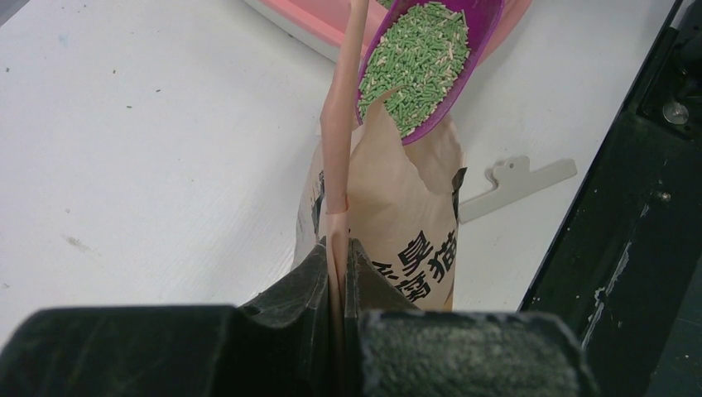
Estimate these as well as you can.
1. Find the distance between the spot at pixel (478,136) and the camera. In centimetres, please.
About 41.5 cm.
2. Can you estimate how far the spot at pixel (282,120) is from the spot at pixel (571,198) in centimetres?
About 33.9 cm.
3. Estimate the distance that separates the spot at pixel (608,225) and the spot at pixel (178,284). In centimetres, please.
About 46.3 cm.
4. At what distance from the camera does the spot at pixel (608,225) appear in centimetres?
About 38.9 cm.
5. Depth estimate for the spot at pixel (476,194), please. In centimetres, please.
About 39.7 cm.
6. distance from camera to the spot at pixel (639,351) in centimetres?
About 35.4 cm.
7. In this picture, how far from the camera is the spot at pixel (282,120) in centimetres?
About 41.6 cm.
